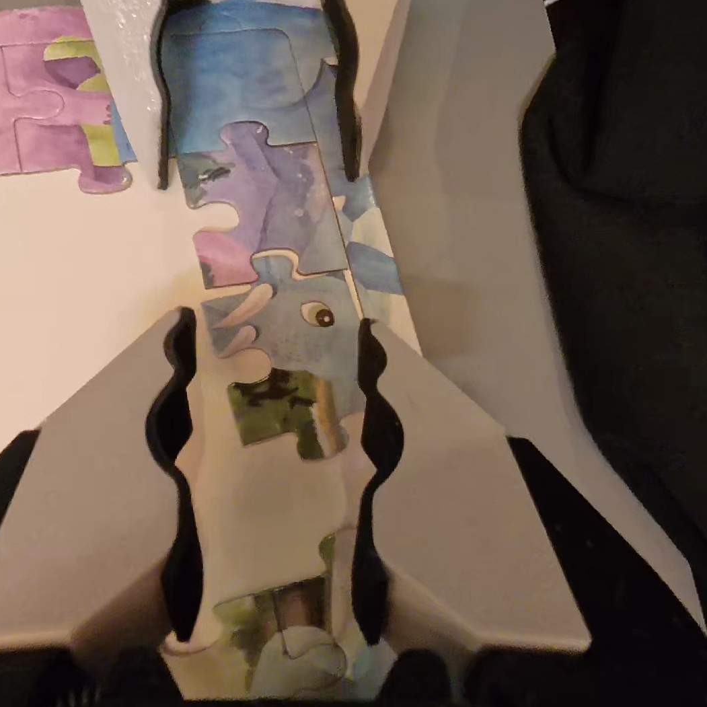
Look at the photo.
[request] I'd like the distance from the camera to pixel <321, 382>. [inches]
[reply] Around 6.6 inches.
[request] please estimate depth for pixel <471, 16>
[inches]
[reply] 8.7 inches, roughly.
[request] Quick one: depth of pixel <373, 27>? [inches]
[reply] That's 6.0 inches.
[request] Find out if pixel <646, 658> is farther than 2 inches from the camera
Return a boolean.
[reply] True
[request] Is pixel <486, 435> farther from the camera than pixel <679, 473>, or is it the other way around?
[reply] Pixel <679, 473> is further away.
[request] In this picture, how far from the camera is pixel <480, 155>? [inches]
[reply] Around 8.1 inches.
